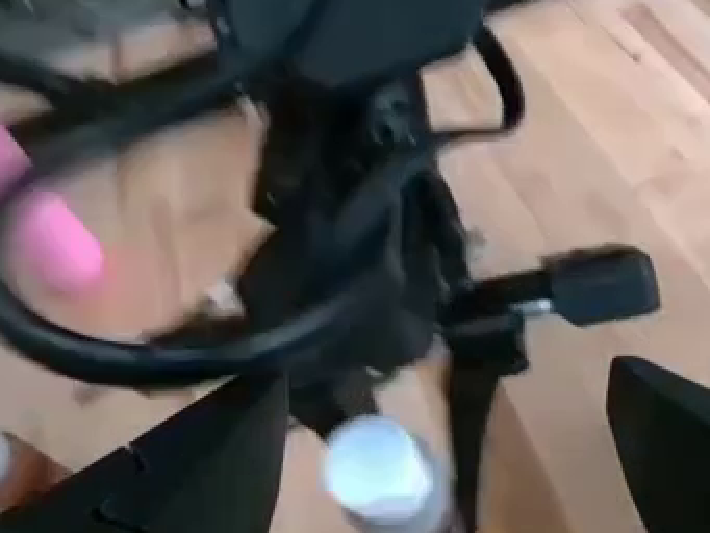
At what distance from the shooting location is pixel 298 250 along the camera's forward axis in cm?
17.3

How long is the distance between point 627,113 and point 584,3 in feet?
0.48

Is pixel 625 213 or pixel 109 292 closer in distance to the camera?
pixel 625 213

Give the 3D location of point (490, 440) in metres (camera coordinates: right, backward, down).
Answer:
(0.073, -0.359, 0.094)

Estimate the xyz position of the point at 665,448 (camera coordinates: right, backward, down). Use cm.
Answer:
(4.0, -8.5, 2.4)

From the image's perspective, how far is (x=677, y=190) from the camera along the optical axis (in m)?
0.43

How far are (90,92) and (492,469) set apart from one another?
0.43 m

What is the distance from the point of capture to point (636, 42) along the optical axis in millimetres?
526

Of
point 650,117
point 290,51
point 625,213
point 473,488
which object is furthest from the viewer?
point 650,117

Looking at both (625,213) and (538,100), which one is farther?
(538,100)

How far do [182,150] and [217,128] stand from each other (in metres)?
0.04

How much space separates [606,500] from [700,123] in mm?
281

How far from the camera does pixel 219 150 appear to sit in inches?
22.18

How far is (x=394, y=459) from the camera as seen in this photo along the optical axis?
18.7 centimetres

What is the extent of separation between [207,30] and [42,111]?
0.17 m

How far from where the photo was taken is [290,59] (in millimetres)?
151

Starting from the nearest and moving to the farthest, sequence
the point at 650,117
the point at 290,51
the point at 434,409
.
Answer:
1. the point at 290,51
2. the point at 434,409
3. the point at 650,117

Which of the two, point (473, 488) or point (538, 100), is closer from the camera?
point (473, 488)

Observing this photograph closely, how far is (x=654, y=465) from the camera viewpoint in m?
0.09

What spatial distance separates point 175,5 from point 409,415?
1.803 feet

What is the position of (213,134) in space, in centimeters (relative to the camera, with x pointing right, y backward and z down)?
(-11.9, -57.9, -11.2)

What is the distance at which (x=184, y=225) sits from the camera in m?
0.52

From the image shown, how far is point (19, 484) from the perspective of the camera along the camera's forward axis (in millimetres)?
343
